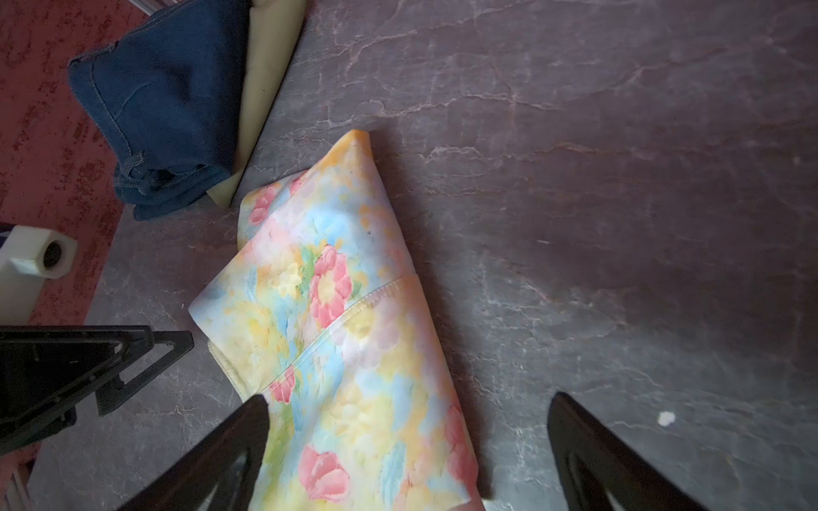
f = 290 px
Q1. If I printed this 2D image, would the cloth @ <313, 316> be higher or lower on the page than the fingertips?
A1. higher

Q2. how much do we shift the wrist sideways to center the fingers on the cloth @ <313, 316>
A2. 6.3 cm left

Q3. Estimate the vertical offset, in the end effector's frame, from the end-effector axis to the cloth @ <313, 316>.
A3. 3.8 cm down

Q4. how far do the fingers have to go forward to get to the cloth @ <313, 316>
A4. 9.4 cm

